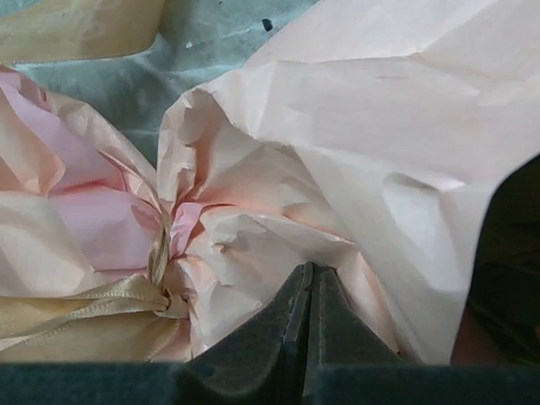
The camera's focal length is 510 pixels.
> Estimate the straight-line distance from the gripper tips to the tan ribbon. Give it in millimetres. Roughly is fine. Just the number.
62
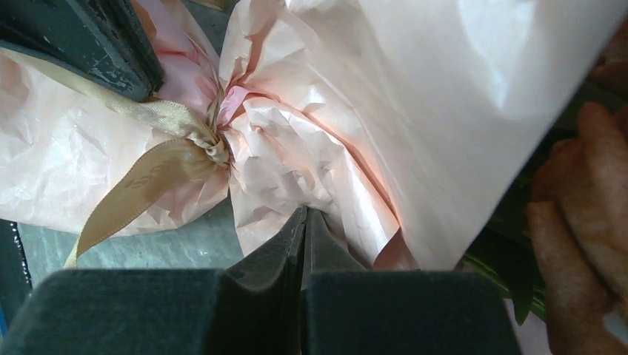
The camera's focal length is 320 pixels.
> Estimate the straight-line distance from the gripper tips to the tan ribbon @ [181, 162]. Give it in millimetres. Roughly is fine. Just the number.
59
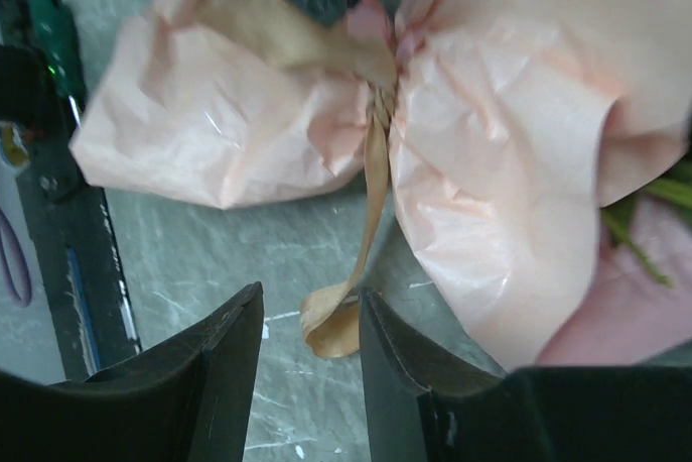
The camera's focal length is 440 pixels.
> Estimate the straight-line distance from the gripper tips to the tan ribbon. Give it in millimetres. Roughly is fine. Just the number.
106
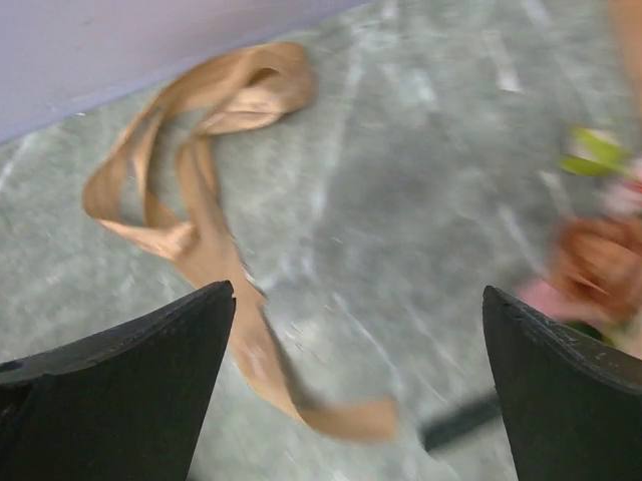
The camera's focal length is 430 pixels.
> Estimate the straight-line distance from the gripper tips to the rust rose @ [613, 273]. Give it in millimetres. Roughly is fine. Just the number.
121
